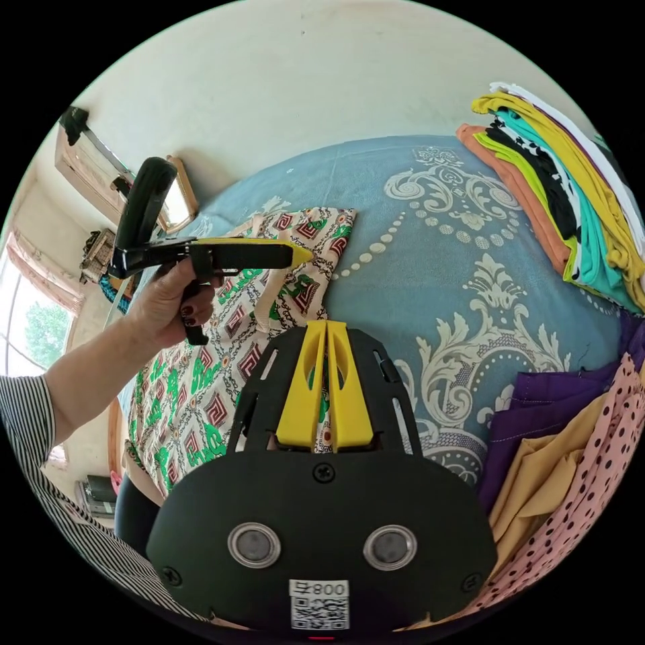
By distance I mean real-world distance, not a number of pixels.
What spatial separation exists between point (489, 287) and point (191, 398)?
14.07 inches

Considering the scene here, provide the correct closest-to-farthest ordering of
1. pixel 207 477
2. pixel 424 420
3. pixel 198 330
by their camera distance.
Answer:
pixel 207 477
pixel 424 420
pixel 198 330

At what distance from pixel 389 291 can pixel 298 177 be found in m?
0.356

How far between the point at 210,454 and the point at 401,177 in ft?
1.492

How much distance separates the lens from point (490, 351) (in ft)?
0.361

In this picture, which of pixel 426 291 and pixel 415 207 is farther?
pixel 415 207

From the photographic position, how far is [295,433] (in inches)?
2.36

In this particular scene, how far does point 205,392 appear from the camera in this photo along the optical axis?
19.6 cm

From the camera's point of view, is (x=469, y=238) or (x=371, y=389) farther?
(x=469, y=238)

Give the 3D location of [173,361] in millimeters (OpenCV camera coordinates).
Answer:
(-259, 55, 256)

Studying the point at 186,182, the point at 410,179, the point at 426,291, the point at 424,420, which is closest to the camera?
the point at 424,420

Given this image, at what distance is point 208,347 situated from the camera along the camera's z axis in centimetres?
22.1

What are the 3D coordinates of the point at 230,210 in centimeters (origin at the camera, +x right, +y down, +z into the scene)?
(-25.3, -31.2, 40.6)

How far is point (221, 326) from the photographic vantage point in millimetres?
231

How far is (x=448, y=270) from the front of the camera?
0.147 meters

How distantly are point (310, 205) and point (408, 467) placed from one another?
333mm

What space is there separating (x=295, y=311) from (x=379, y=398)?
131 mm

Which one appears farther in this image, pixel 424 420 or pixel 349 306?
pixel 349 306

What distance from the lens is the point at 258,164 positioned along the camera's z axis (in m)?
0.458

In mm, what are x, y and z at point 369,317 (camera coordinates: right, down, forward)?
(38, -10, 160)

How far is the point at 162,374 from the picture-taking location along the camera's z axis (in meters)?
0.253

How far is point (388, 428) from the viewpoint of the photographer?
0.200 ft

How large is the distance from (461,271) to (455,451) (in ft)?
0.489
